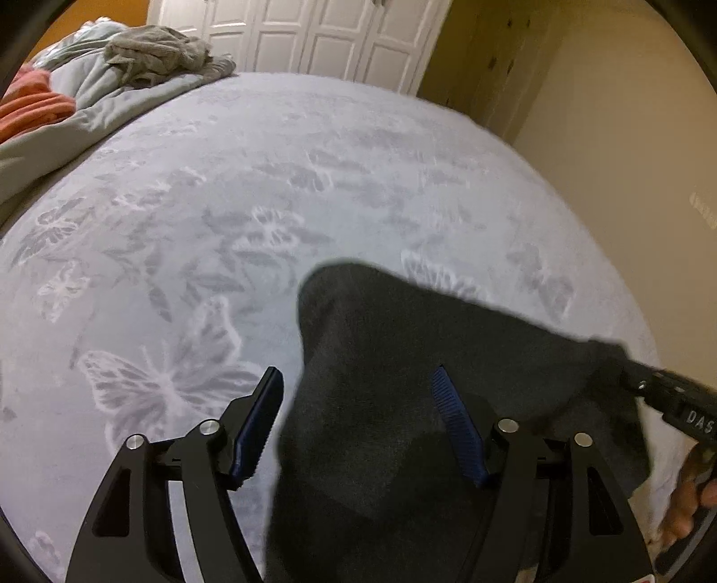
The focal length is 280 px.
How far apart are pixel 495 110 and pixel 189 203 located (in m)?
3.536

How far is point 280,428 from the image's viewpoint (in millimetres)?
137

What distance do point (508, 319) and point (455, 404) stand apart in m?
0.173

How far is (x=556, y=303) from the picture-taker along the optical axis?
0.917 ft

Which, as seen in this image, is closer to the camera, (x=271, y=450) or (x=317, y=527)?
(x=317, y=527)

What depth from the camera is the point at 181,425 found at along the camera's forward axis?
12.1cm

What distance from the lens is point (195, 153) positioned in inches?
12.35

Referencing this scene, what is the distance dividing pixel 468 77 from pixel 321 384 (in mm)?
4330

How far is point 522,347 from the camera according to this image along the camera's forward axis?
8.39 inches

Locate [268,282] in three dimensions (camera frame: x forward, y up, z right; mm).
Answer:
(199, 14, -69)

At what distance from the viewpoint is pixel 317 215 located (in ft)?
0.870

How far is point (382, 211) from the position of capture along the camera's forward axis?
298 millimetres

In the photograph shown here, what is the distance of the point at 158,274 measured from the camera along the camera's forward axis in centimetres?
17.6

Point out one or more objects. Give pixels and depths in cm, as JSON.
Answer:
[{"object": "bed", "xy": [313, 180], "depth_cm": 31.2}]

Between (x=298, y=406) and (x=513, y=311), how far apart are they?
0.714 feet

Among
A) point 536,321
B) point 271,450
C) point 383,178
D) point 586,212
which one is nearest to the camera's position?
point 271,450

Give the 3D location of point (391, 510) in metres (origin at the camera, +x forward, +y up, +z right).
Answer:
(0.114, -0.110, 0.016)

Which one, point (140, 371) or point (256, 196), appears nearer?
point (140, 371)
